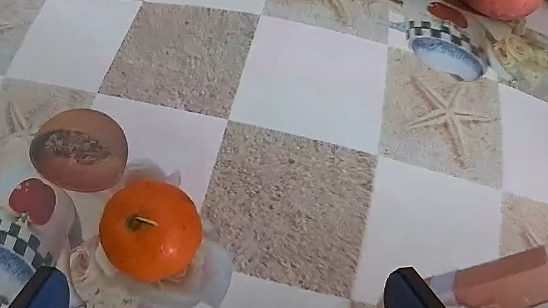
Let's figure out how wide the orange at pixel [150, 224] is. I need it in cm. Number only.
3.6
